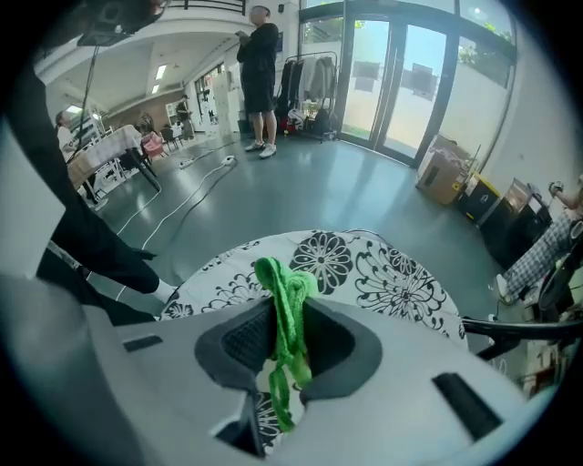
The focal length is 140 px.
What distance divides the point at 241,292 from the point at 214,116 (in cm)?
534.2

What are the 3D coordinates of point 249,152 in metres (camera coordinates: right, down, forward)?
(-0.546, -1.021, 1.584)

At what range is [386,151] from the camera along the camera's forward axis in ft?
5.968

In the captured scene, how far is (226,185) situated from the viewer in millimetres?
1062

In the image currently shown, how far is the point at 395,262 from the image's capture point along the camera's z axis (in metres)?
0.164

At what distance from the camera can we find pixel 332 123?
189.7 cm

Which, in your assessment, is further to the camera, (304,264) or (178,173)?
(178,173)

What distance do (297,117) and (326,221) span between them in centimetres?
220.1

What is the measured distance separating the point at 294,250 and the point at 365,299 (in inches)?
4.29

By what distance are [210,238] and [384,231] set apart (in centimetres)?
108.1

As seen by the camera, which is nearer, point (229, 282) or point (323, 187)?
point (229, 282)

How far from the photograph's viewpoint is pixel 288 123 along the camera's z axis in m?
2.087

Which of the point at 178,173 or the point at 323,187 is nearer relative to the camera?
the point at 323,187

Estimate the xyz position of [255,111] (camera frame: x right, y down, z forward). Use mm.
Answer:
(-386, -1290, 1167)

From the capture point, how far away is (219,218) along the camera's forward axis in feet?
2.659

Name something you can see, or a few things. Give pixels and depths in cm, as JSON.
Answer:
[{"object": "green cloth", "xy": [284, 314], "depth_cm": 9.0}, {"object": "flowered seat", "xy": [383, 273], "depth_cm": 15.8}]

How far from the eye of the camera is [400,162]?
1.771 metres

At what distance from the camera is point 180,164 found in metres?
1.370
